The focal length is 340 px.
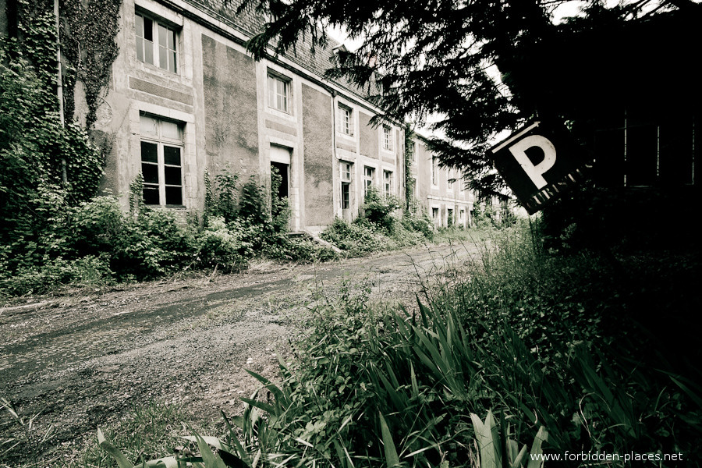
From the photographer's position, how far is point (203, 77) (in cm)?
894

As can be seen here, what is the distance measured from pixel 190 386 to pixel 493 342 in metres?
2.12

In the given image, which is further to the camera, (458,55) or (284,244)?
(284,244)

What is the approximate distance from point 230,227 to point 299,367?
7389 millimetres

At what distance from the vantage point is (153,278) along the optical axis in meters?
6.69

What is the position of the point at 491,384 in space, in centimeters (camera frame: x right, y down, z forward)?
(73, 79, 175)

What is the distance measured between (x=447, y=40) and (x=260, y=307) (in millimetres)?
3643

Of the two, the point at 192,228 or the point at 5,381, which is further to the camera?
the point at 192,228

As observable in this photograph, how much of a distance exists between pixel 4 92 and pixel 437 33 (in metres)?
7.27

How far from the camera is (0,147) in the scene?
5.70 m

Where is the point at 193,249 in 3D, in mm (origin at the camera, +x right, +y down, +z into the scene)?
(-3530, 357, 7516)

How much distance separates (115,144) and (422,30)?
7.39m

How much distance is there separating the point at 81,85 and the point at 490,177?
26.9 ft

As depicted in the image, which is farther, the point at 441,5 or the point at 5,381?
the point at 5,381

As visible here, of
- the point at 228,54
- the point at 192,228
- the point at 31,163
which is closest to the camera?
the point at 31,163

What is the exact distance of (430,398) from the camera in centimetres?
154

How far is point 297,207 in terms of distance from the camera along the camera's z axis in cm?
1184

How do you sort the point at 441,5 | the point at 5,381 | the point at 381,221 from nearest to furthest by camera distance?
the point at 441,5 < the point at 5,381 < the point at 381,221

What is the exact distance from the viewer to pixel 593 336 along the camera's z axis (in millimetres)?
2084

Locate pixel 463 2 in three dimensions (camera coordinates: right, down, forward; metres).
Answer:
(0.74, -1.51, 2.20)

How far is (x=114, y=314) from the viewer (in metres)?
4.39

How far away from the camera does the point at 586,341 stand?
1.95 m

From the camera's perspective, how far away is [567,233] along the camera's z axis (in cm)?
421
